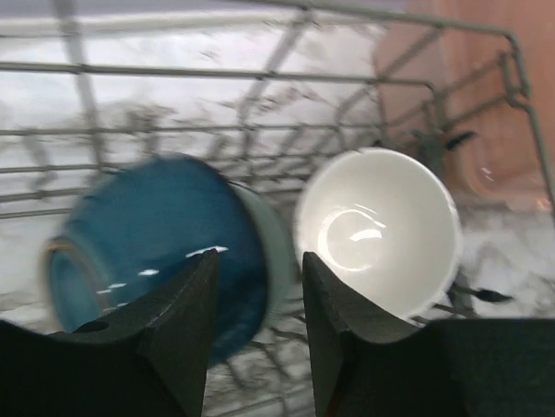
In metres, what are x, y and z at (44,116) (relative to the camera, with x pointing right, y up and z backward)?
(-0.180, 0.071, -0.278)

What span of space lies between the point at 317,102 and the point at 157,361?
337 mm

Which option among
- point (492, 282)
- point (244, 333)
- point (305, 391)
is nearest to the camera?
point (244, 333)

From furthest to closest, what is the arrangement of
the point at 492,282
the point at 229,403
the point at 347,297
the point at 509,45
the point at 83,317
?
the point at 492,282 > the point at 229,403 > the point at 509,45 > the point at 83,317 > the point at 347,297

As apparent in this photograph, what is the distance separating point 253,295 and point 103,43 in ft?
0.876

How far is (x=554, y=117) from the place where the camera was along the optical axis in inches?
9.03

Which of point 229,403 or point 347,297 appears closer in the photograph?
point 347,297

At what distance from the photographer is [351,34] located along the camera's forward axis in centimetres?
40.4

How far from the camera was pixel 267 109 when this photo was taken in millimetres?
348

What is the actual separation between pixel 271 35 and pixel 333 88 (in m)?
0.082

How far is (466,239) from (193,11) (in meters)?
0.373

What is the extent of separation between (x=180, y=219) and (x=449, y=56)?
10.13 inches

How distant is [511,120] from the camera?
0.253 metres

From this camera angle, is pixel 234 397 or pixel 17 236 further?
pixel 234 397

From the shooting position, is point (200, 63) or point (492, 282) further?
point (492, 282)

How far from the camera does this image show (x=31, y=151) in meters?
0.270

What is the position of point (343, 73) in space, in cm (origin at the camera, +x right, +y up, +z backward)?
(7.1, 14.5, -38.9)

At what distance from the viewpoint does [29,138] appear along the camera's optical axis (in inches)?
10.67

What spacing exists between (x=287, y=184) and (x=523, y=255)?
31.4 cm

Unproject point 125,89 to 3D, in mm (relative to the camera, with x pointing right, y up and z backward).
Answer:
(-128, 100, -304)

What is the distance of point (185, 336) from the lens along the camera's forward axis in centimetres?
9.0

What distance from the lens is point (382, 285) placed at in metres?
0.267

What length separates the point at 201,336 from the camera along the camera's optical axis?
10.8 centimetres
